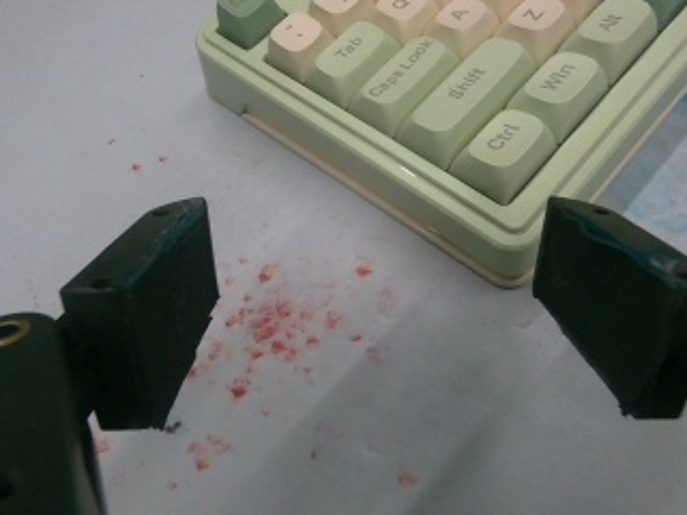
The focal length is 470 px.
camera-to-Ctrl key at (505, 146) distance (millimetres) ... 114
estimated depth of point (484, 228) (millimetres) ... 115
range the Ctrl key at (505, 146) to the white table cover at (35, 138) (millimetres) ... 212
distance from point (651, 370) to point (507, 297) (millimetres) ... 54
